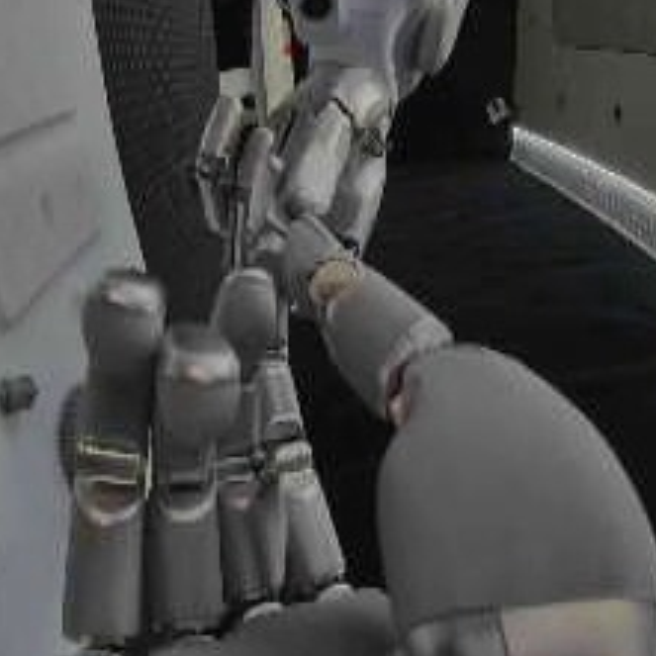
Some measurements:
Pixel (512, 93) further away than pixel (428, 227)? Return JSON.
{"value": true}
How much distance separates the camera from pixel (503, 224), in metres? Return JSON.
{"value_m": 1.89}
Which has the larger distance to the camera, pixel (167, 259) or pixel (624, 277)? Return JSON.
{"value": "pixel (624, 277)"}
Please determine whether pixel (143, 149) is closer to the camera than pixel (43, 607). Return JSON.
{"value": false}
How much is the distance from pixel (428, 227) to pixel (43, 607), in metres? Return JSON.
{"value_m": 2.01}
